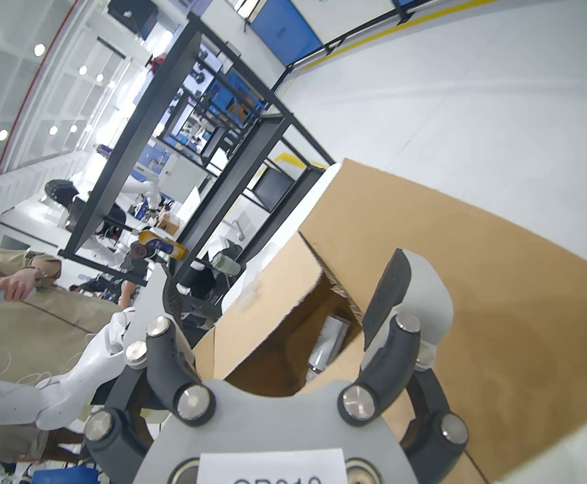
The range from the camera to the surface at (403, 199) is 0.202 m.
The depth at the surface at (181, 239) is 1.031 m.
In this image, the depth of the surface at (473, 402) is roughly 0.120 m.
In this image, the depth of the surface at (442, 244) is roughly 0.164 m.
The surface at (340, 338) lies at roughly 0.355 m from the camera.
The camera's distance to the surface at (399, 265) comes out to 0.091 m.
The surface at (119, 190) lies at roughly 0.867 m from the camera.
